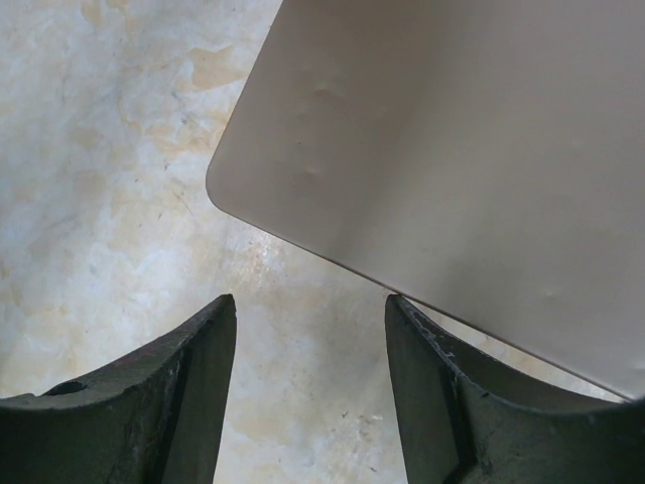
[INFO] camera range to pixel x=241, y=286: 23.5 cm
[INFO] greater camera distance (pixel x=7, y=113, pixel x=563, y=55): pixel x=7, y=113
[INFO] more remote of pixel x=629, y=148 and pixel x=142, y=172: pixel x=142, y=172
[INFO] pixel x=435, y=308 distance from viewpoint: 18.6 cm
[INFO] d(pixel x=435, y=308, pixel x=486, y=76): 10.3 cm
